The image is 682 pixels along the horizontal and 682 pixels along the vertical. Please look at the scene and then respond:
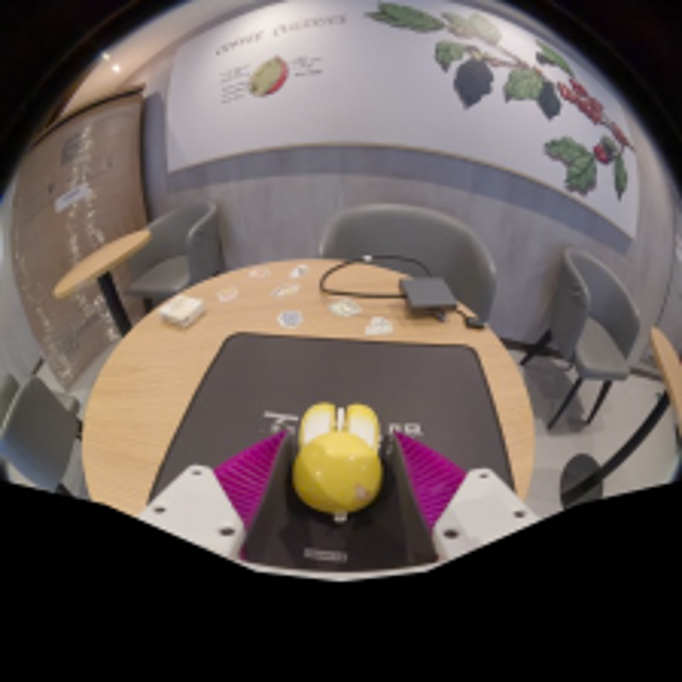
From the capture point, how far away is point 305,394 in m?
0.247

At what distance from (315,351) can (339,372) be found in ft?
0.136

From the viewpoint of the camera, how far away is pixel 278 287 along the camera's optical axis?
409 millimetres

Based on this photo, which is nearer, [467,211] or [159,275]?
[467,211]

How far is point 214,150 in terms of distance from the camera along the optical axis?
109.7cm

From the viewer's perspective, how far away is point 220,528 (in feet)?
0.204

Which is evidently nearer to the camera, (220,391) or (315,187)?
(220,391)

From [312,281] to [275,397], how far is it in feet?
0.772

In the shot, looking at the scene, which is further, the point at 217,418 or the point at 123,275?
the point at 123,275

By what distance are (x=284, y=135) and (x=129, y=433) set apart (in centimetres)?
137.4

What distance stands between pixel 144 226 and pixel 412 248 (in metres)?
1.908

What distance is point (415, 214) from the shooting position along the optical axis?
982mm

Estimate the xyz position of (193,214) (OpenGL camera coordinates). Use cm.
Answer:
(-94.8, 80.3, -137.1)

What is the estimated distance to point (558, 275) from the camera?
1.080 metres

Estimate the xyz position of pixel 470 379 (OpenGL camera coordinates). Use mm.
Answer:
(137, -41, -259)

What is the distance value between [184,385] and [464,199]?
129.9 centimetres

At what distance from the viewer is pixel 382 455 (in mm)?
200

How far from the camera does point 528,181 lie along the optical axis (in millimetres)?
843

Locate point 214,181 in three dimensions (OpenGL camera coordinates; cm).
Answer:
(-75.9, 95.1, -124.7)

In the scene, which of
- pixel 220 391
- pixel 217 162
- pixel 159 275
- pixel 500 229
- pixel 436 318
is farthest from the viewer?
pixel 159 275

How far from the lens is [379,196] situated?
1147mm

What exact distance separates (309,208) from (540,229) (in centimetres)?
122.7

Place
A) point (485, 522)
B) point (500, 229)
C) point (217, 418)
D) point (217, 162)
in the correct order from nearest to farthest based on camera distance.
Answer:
1. point (485, 522)
2. point (217, 418)
3. point (500, 229)
4. point (217, 162)
